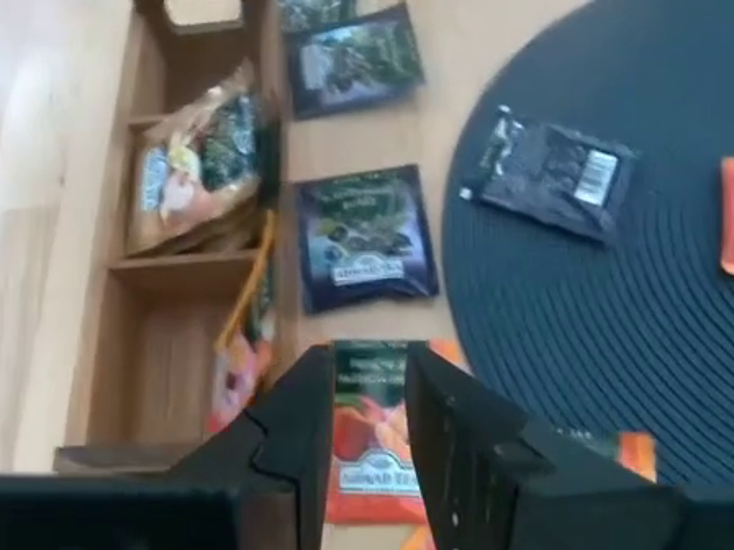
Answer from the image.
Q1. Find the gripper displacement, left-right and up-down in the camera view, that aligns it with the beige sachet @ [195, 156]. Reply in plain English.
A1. Approximately 6.2 cm left and 3.1 cm up.

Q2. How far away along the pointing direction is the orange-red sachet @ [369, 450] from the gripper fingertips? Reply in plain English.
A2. Around 8.5 cm forward.

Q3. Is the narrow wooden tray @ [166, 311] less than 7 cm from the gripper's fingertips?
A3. no

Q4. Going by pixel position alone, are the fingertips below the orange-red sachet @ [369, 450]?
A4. No.

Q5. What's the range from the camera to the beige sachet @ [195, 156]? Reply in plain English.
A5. The depth is 22.0 cm.

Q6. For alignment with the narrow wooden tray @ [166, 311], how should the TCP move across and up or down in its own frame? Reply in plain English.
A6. It's 8.1 cm left and 3.9 cm down in the gripper's frame.

